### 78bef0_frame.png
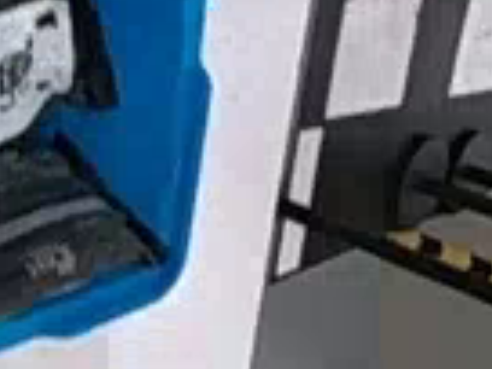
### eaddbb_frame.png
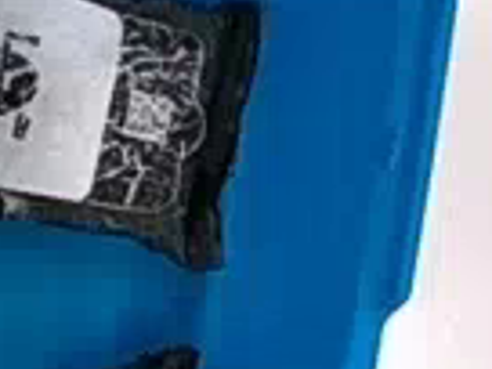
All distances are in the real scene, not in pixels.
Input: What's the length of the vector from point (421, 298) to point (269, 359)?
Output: Approx. 0.11 m
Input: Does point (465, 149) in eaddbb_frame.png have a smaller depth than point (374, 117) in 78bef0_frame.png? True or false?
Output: True
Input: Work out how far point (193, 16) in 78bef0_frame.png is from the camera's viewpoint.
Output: Approx. 0.38 m
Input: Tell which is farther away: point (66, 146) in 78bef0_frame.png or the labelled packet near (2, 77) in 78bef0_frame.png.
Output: Point (66, 146) in 78bef0_frame.png
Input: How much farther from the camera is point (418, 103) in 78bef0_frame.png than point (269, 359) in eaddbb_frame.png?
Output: 2.18 m
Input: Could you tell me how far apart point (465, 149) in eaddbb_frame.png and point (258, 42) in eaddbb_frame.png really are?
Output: Approx. 0.14 m
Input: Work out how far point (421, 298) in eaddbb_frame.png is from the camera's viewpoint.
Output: Approx. 0.35 m
